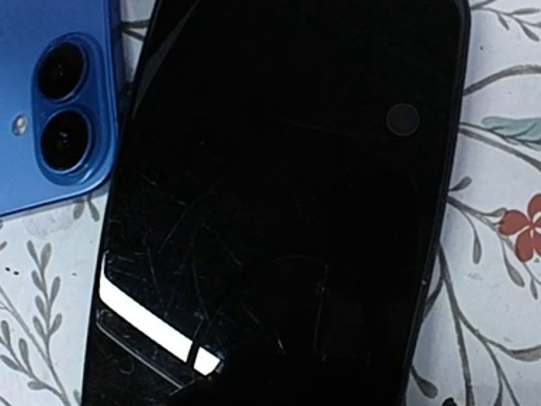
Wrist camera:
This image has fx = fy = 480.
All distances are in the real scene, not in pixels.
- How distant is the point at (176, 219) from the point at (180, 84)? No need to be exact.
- Around 3 cm
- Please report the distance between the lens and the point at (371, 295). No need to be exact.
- Around 9 cm
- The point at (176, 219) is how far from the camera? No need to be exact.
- Around 10 cm
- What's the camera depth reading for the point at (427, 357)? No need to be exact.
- Around 10 cm
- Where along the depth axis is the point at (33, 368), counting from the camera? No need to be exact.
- Around 11 cm
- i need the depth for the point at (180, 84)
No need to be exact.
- Around 10 cm
